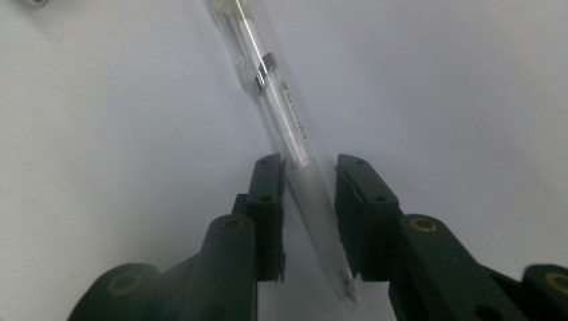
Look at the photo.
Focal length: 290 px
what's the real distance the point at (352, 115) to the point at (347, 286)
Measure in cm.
Roughly 6.4 cm.
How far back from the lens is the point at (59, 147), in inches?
Estimated at 4.3 in.
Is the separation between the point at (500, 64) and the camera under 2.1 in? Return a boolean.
False
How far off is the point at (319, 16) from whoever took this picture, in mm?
Looks like 118 mm.
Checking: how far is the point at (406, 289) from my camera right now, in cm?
6.1 cm.
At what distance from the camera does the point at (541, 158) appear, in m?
Its depth is about 0.118 m.
